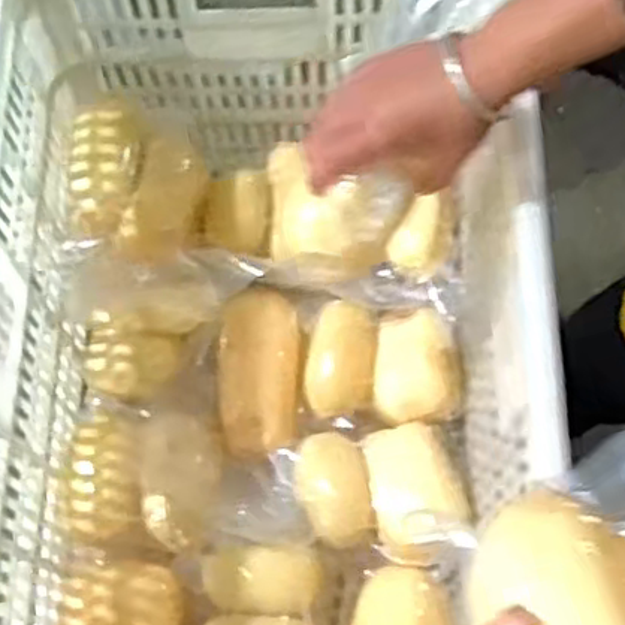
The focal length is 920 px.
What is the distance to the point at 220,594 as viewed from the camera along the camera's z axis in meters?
0.78

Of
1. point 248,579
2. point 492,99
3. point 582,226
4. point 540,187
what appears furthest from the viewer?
point 582,226

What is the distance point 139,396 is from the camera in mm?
821

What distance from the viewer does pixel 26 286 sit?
0.75 m

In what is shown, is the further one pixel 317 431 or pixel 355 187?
pixel 317 431

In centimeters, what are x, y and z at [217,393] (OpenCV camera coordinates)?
(-9.0, 7.7, 86.1)

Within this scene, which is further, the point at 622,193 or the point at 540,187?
the point at 622,193

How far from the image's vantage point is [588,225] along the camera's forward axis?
56.42 inches

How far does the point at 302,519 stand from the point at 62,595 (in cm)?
22.3

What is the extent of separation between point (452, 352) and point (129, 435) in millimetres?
310

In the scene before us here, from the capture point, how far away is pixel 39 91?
798 mm

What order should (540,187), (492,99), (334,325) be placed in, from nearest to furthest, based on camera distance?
(492,99) → (540,187) → (334,325)

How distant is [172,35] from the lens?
81.0cm

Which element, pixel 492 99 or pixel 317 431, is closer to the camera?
pixel 492 99

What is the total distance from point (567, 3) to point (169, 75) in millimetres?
432

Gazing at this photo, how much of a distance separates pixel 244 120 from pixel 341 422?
31.4 cm

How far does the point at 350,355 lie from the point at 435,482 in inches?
5.61

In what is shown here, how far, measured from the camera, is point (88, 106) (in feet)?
2.88

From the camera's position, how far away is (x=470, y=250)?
88.2cm

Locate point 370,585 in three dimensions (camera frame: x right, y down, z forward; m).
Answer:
(0.050, 0.238, 0.786)

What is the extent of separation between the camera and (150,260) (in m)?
0.83

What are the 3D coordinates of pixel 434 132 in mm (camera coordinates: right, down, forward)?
(75, -111, 584)

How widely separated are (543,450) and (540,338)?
74 mm
